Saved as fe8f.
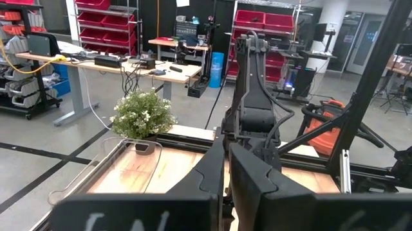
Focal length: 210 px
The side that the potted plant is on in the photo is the left.
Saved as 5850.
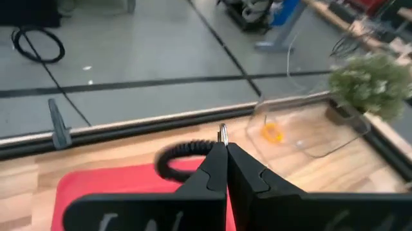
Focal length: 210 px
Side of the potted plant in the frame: right.
